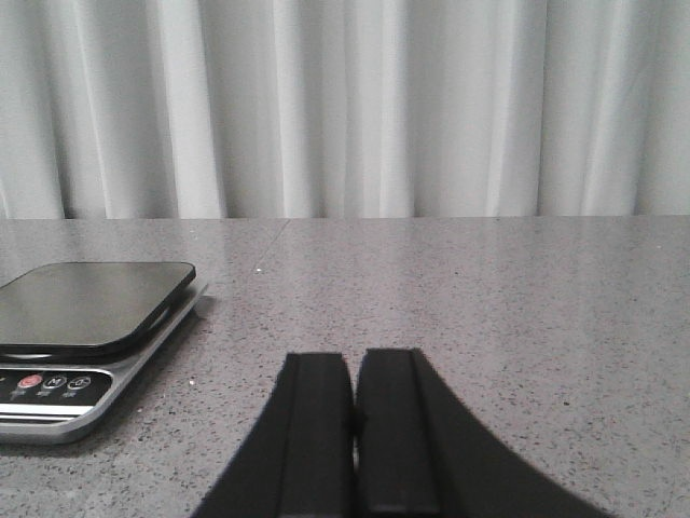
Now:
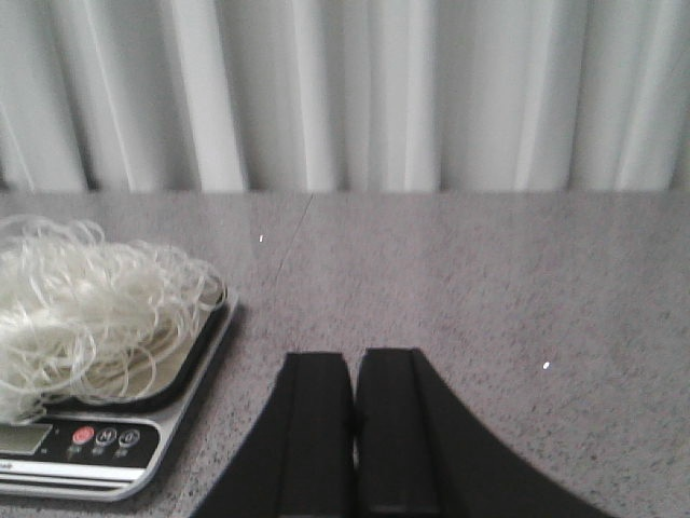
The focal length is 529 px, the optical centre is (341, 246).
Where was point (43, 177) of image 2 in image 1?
[20, 204]
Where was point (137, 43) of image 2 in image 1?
[124, 74]
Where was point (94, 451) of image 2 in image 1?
[40, 393]
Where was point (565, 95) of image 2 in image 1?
[528, 124]
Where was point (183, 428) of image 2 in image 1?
[139, 387]
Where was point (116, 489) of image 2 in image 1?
[60, 421]
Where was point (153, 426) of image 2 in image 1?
[106, 374]
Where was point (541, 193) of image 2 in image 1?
[511, 218]
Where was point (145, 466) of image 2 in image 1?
[93, 404]
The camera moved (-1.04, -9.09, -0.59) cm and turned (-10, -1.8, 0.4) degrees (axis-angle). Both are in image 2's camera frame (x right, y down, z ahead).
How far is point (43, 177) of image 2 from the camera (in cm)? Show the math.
Same point in image 1: (20, 204)
Lens distortion: small
Corrected for the turn = (20, 204) rotated by (10, 1.8, -0.4) degrees = (33, 113)
Parallax in y = 113 - 177 = -64 px
Pixels from centre = 113 - 246 = -133 px
Depth = (focal length * move down - pixels from centre * move ahead) / parallax = (529 * (-9.09) - (-133) * (-0.59)) / (-64) = (-4808.61 - 78.47) / (-64) = -4887.08 / (-64) = 76.4 cm
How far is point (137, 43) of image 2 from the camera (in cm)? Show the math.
Same point in image 1: (124, 74)
Lens distortion: small
Corrected for the turn = (124, 74) rotated by (10, 1.8, -0.4) degrees = (126, -31)
Parallax in y = -31 - 43 = -74 px
Pixels from centre = -31 - 246 = -277 px
Depth = (focal length * move down - pixels from centre * move ahead) / parallax = (529 * (-9.09) - (-277) * (-0.59)) / (-74) = (-4808.61 - 163.43) / (-74) = -4972.04 / (-74) = 67.2 cm
